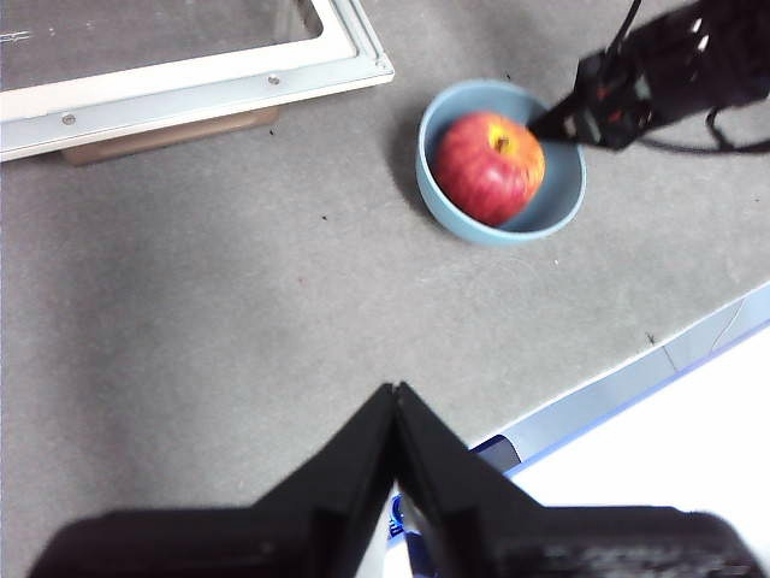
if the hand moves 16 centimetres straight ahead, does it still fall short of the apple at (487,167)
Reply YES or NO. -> YES
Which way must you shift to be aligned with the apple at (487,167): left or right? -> right
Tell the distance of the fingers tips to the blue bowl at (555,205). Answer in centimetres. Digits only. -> 30.5
